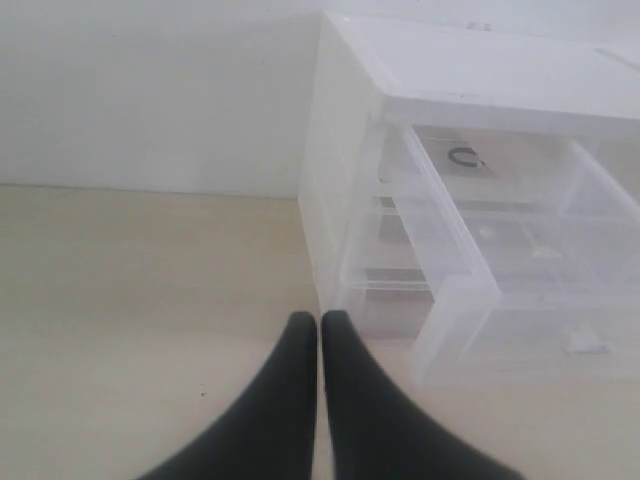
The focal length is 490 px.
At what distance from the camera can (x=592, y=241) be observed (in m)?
0.434

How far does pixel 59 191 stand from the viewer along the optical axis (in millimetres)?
591

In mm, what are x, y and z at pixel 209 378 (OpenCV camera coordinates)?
(-88, 130, 400)

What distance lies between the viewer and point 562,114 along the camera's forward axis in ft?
1.139

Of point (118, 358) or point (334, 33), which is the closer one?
point (118, 358)

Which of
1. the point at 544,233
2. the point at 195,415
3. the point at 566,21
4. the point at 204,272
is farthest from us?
the point at 566,21

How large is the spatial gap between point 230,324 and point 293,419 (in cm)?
39.3

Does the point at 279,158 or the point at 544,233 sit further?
the point at 279,158

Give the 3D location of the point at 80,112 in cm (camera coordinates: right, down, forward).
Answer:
(-26.4, -11.7, 55.1)

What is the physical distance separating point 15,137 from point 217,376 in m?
0.371

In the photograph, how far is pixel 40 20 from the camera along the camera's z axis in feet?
1.622

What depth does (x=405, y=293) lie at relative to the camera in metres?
0.438

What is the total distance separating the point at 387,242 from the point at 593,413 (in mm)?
235

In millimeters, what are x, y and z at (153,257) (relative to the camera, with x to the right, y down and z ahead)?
(-172, 41, 516)

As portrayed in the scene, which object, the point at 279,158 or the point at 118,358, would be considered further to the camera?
the point at 279,158

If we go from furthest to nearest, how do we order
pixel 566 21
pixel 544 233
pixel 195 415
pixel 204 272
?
pixel 566 21, pixel 204 272, pixel 544 233, pixel 195 415

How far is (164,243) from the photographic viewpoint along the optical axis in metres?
0.537

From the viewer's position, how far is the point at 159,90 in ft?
1.804

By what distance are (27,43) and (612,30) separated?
64.7 centimetres

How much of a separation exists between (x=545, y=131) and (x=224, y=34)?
1.119ft

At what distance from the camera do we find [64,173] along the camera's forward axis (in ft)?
1.932

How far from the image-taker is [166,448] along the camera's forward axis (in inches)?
13.63

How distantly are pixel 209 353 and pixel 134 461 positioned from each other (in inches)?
4.05
